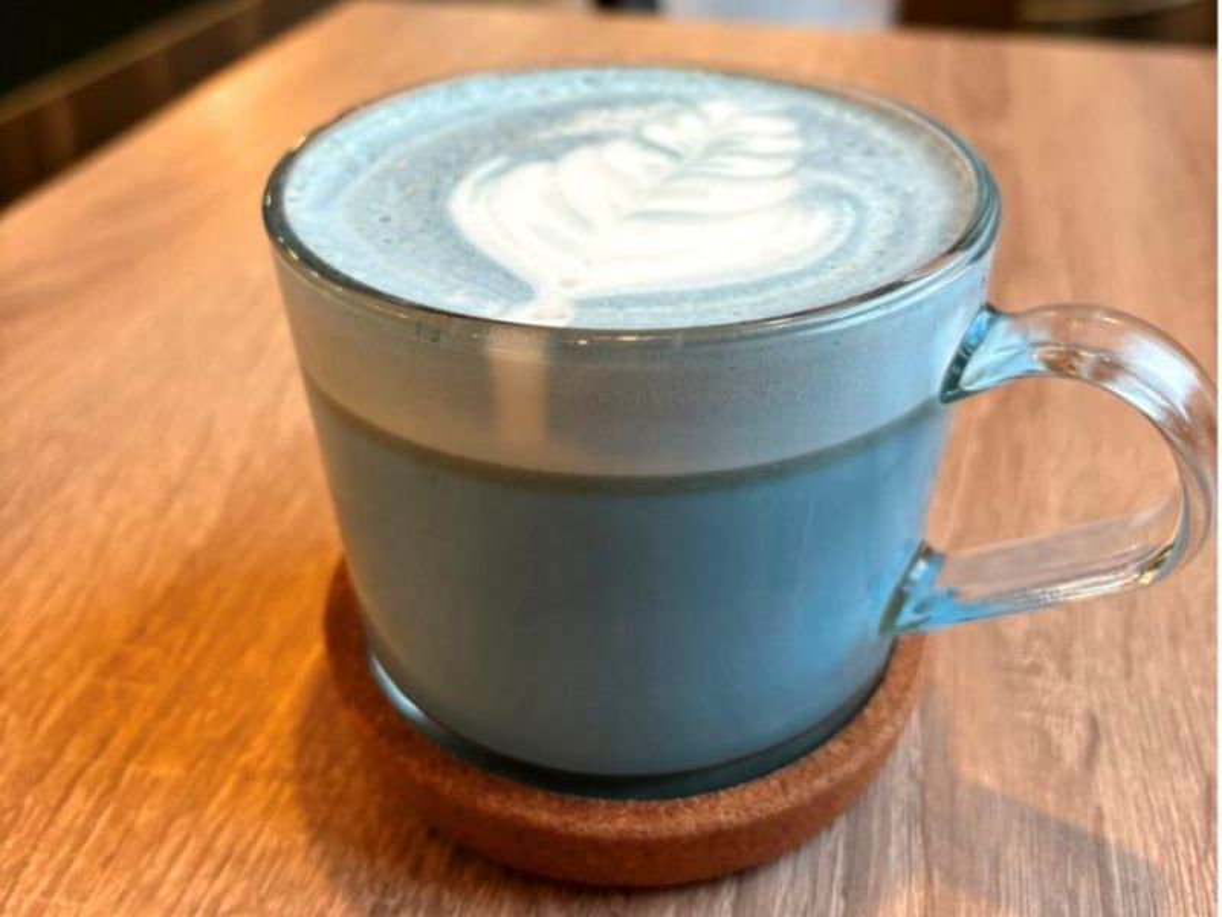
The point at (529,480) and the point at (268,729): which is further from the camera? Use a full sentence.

Measured from the camera, the farther of the point at (529,480) and the point at (268,729) is the point at (268,729).

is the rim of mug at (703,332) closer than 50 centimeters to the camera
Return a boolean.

True

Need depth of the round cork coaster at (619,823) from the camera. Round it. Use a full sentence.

The depth at the round cork coaster at (619,823) is 29 centimeters.

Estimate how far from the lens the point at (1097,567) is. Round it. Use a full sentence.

The camera is separated from the point at (1097,567) by 29 centimeters.

